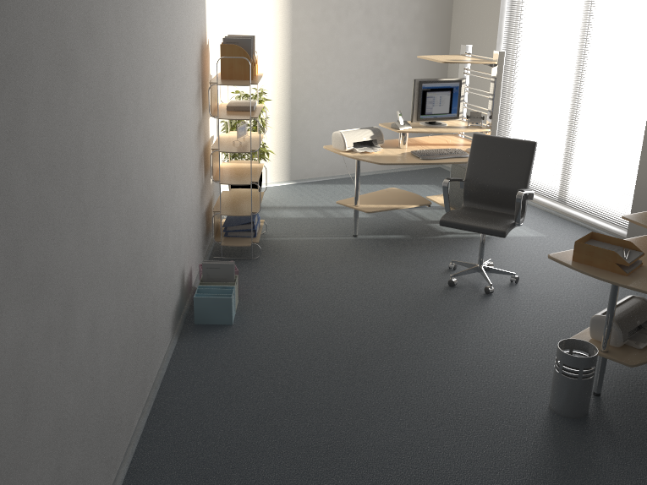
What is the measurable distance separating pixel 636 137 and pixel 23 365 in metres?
5.67

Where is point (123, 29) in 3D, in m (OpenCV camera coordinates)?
(-0.89, -0.95, 3.36)

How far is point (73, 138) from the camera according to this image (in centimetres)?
271

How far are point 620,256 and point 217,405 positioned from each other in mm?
2271

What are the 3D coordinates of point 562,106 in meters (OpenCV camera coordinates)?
(2.26, -1.29, 7.03)

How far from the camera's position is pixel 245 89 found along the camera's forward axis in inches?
293

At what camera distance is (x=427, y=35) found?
817 cm

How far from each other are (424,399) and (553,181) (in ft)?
12.7

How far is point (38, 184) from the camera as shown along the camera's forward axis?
2.39 m

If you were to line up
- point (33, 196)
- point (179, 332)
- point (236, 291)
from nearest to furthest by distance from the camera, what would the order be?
point (33, 196) < point (179, 332) < point (236, 291)

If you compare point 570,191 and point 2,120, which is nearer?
point 2,120

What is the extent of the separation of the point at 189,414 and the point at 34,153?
1.98 m

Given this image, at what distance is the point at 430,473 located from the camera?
351 cm

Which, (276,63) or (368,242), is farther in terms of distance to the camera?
(276,63)

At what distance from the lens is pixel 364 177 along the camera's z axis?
8276 millimetres

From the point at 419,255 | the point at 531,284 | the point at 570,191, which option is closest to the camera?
the point at 531,284

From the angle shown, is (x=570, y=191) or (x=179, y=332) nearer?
(x=179, y=332)

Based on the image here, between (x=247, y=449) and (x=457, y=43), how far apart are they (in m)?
5.88

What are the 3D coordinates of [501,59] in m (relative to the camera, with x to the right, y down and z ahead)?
(1.54, -1.58, 6.40)

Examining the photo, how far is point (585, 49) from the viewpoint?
669 centimetres

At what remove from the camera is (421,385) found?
424 centimetres

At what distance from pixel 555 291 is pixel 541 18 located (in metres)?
3.15

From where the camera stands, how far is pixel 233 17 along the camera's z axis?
714 cm
